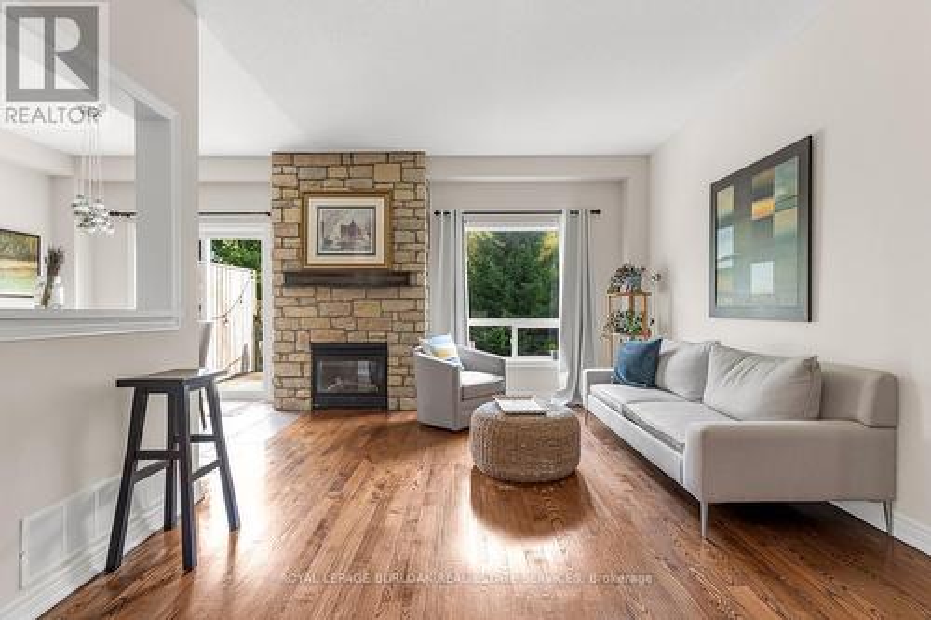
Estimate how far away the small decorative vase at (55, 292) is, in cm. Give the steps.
Endpoints: (56, 276), (56, 309)
Physical size ≈ 13.3 cm
Size in the image = 309 - 276 = 33 px
Focal length ≈ 530 px
Depth = focal length · physical size / size in the image = 530 · 13.3 / 33 = 213.6 cm
